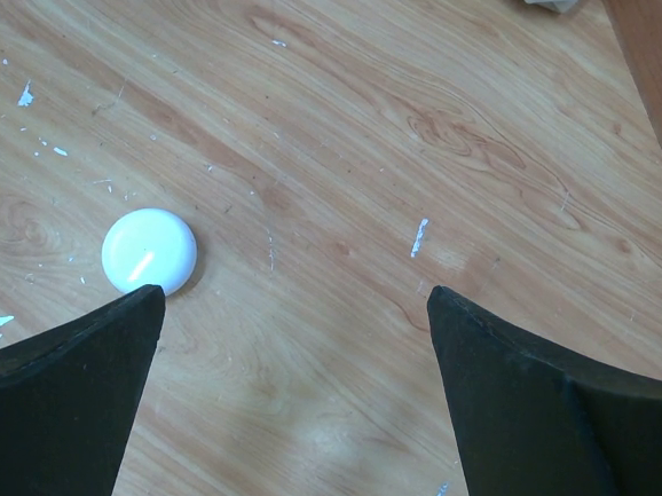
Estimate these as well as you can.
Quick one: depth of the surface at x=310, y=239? 264 mm
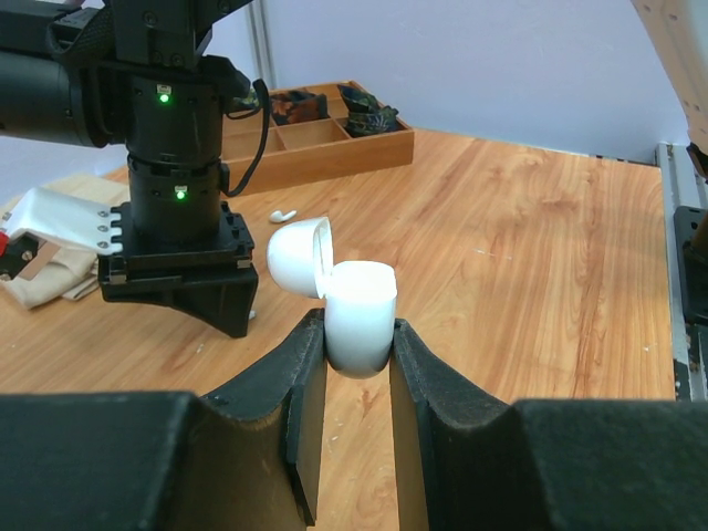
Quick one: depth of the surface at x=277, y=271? 122 mm
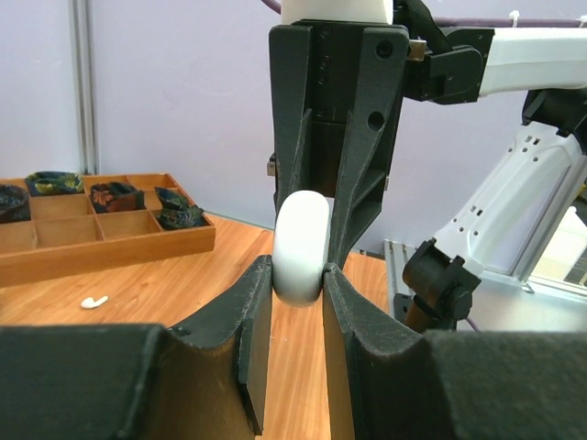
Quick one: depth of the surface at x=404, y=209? 785 mm
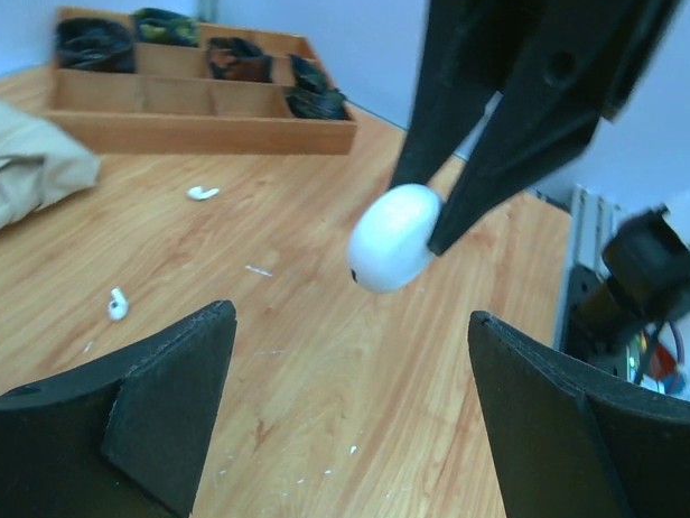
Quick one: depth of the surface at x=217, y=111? 516 mm
